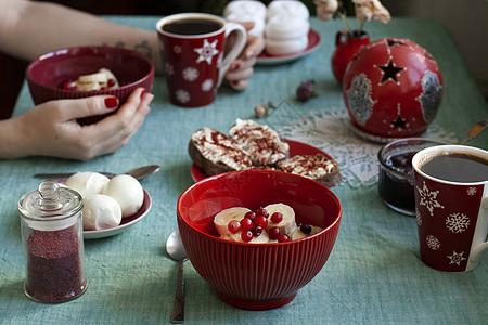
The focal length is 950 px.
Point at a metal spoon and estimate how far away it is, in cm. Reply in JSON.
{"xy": [132, 172], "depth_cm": 97.8}
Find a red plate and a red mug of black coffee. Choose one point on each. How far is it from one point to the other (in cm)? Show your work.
Red plate: pixel (293, 152), depth: about 100.7 cm
Red mug of black coffee: pixel (196, 55), depth: about 111.3 cm
Difference in the image plane: about 15.7 cm
Depth difference = 111.3 - 100.7 = 10.6 cm
Total distance = sqrt(difference in the image plane^2 + depth difference^2) = sqrt(15.7^2 + 10.6^2) = 18.9 cm
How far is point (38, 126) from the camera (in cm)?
100.4
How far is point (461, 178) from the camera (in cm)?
82.9
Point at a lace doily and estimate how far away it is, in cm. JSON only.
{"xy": [337, 140], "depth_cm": 106.8}
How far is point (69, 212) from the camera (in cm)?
78.5
